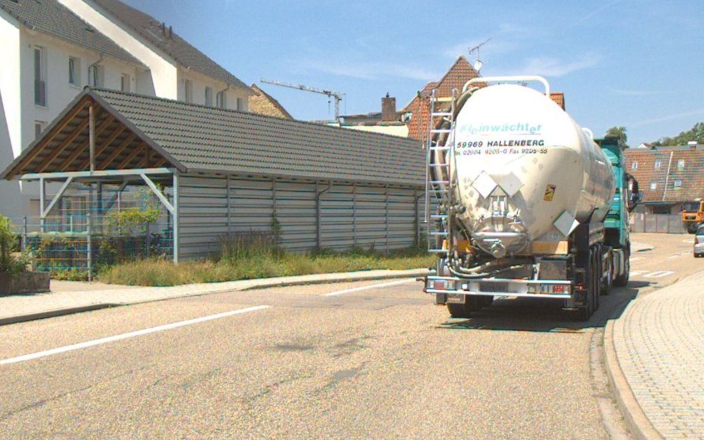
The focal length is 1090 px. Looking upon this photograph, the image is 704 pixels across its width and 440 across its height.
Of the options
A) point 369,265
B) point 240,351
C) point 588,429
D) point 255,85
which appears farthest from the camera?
point 255,85

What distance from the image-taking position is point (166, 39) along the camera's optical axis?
2224 inches

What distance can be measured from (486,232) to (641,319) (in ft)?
10.1

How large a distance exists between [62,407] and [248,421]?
5.75 feet

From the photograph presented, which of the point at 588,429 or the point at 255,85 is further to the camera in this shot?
the point at 255,85

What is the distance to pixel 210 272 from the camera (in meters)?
27.6

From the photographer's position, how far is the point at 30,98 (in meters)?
40.9

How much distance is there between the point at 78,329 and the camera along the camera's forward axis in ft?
53.9

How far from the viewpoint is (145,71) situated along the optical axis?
50806 millimetres

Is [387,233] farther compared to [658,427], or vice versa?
[387,233]

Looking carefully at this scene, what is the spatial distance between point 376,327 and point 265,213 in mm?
15073

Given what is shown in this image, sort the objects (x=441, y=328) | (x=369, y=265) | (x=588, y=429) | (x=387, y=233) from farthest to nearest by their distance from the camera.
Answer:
(x=387, y=233) > (x=369, y=265) > (x=441, y=328) > (x=588, y=429)

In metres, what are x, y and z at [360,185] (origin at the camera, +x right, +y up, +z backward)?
(0.29, 1.12, -37.93)

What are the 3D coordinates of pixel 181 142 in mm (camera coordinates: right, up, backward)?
(-4604, 1995, -29417)

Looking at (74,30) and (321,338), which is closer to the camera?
(321,338)

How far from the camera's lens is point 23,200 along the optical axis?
132 ft

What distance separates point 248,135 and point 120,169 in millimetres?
4088

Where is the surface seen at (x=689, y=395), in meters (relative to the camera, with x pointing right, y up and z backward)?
(2.97, -1.47, -9.64)

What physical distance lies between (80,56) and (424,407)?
125 ft

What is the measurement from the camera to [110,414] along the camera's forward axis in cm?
900

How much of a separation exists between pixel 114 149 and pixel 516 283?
19.2m

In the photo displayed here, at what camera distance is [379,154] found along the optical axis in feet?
139

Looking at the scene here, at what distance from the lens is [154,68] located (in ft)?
167
